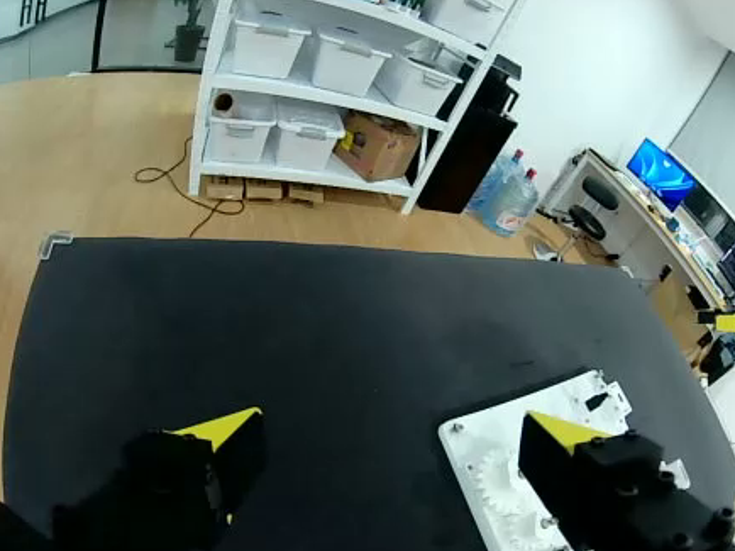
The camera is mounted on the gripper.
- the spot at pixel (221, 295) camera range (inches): 11.8
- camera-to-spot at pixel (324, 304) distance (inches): 13.5
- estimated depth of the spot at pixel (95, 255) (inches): 10.5
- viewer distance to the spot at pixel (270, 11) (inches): 50.0
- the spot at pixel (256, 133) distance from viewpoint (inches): 53.2
